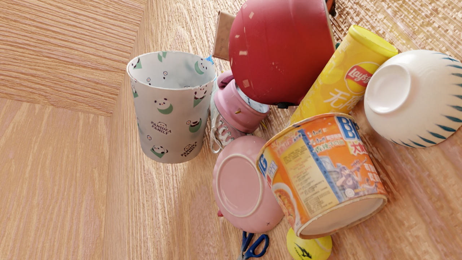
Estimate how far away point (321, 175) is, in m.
0.381
